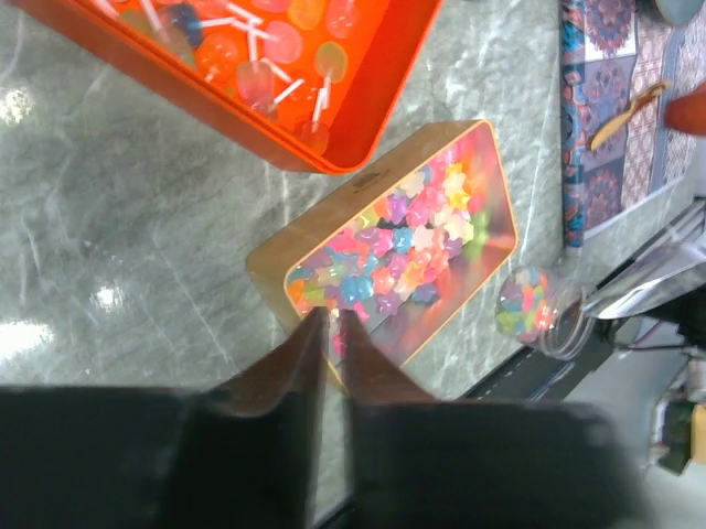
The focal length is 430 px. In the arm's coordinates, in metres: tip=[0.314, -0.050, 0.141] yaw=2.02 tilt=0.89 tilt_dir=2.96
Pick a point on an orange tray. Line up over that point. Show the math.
Orange tray: pixel (395, 30)
Where the gripper would land: (211, 259)
Offset right in the image: about 0.110 m
Offset up in the image: about 0.137 m
Image right, in the arm's axes = (cos(yaw), sin(yaw)) = (cos(2.02), sin(2.02)) = (-0.434, 0.901)
Image up, in the arm's axes = (-sin(yaw), cos(yaw)) = (-0.901, -0.434)
Move = offset right * image right + offset up * image up = 0.110 * (-0.434, 0.901) + 0.137 * (-0.901, -0.434) = (-0.171, 0.040) m
Target = tip + move = (0.314, -0.050) + (-0.171, 0.040) = (0.143, -0.010) m
Length of the move = sqrt((-0.171)^2 + 0.040^2) = 0.176 m
Lined up before moving (within 0.02 m)? 0.176 >= 0.02, so no
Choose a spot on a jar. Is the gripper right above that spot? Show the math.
Jar: pixel (537, 309)
Where the gripper would land: (211, 259)
Offset right in the image: about 0.309 m
Offset up in the image: about -0.078 m
Image right, in the arm's axes = (cos(yaw), sin(yaw)) = (cos(2.02), sin(2.02)) = (-0.434, 0.901)
Image up, in the arm's axes = (-sin(yaw), cos(yaw)) = (-0.901, -0.434)
Move = offset right * image right + offset up * image up = 0.309 * (-0.434, 0.901) + (-0.078) * (-0.901, -0.434) = (-0.064, 0.312) m
Target = tip + move = (0.314, -0.050) + (-0.064, 0.312) = (0.250, 0.262) m
Length of the move = sqrt((-0.064)^2 + 0.312^2) = 0.318 m
Lined up (within 0.02 m)? 0.318 >= 0.02, so no
